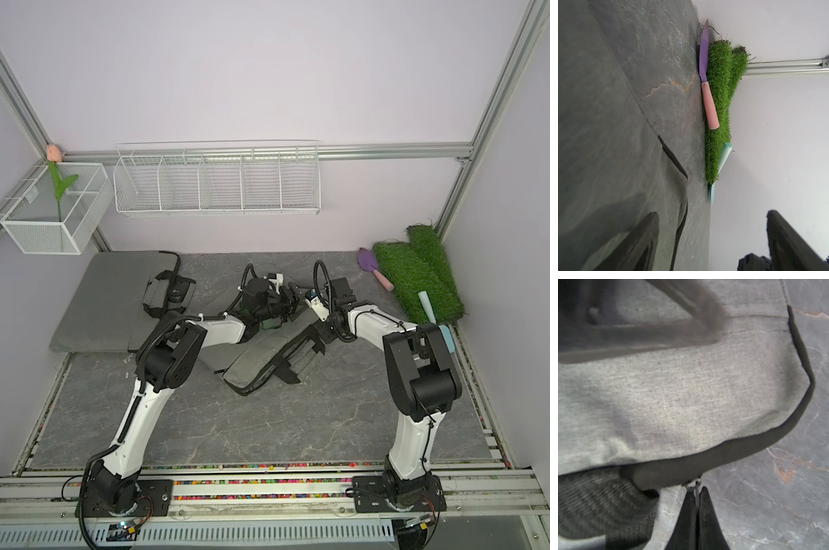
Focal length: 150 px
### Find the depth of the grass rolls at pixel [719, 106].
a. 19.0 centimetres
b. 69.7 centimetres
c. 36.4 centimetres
c.

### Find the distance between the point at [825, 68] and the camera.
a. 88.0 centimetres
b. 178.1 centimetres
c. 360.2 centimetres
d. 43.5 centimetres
d.

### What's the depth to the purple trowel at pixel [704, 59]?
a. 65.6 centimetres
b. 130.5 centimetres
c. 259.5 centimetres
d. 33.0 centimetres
d.

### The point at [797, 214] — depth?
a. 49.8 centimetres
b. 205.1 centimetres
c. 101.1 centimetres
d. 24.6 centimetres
a.

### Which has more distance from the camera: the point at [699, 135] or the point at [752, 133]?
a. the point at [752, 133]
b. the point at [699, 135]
a.

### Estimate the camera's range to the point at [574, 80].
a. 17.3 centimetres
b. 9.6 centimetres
b.

